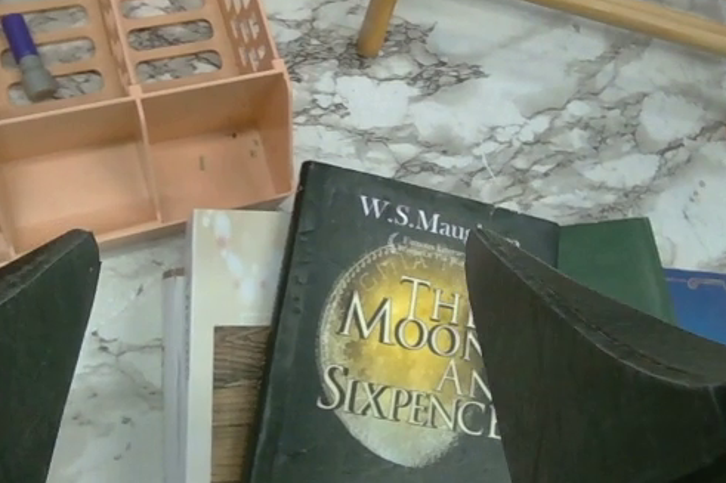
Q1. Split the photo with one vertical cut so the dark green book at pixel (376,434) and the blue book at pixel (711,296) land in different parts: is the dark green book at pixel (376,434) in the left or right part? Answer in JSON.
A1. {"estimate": "left"}

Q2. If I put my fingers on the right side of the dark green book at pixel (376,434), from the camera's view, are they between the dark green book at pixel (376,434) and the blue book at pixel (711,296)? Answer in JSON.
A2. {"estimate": "yes"}

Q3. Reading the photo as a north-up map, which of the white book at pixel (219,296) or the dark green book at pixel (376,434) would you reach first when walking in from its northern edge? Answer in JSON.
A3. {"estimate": "the white book"}

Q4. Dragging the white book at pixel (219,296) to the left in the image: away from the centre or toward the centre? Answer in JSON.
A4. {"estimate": "away from the centre"}

